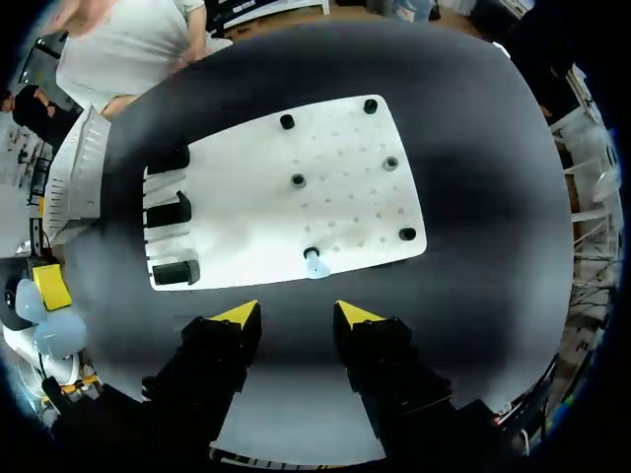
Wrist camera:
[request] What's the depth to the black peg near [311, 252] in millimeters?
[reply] 163
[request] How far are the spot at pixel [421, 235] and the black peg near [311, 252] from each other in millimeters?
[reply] 97
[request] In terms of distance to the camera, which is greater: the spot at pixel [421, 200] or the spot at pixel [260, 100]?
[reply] spot at pixel [260, 100]
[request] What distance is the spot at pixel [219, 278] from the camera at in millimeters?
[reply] 185
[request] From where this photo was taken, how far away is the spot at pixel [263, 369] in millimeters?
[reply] 181
